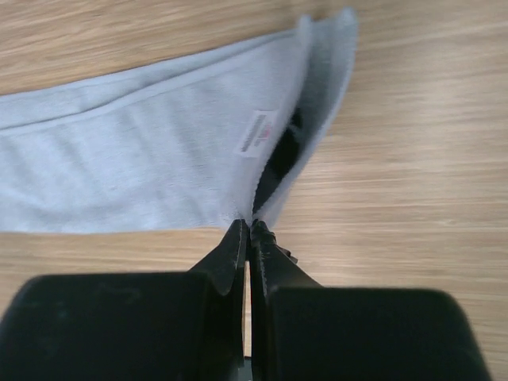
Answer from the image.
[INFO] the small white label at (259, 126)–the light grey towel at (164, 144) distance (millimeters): 81
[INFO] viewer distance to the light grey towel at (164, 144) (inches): 9.8
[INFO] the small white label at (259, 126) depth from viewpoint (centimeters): 22.2
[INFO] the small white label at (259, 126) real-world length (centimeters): 3.7
